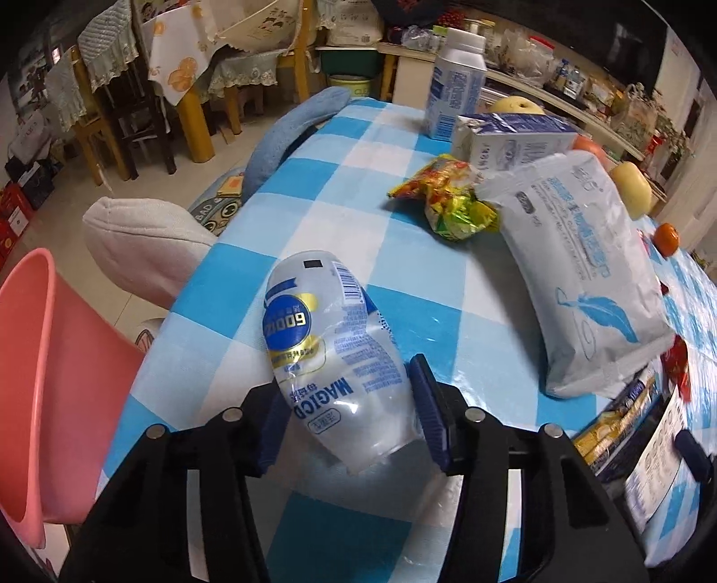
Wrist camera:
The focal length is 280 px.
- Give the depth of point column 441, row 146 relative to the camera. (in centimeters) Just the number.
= 25.4
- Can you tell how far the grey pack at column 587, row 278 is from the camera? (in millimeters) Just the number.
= 104
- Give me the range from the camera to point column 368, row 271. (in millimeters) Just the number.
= 158
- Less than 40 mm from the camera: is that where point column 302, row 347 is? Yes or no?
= no
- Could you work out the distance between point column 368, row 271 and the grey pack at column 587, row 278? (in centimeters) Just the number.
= 12.5
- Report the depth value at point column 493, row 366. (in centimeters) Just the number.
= 12.9
